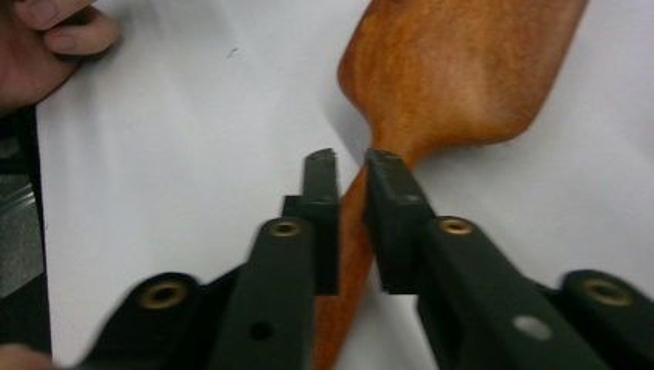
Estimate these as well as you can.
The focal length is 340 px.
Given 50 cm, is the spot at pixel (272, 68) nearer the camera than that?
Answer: Yes
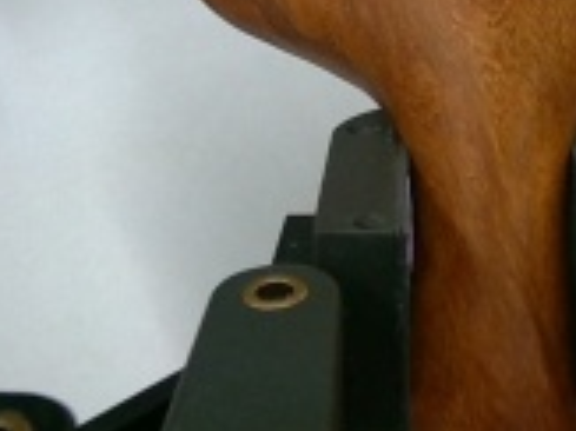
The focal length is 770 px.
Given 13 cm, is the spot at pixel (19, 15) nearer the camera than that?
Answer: No
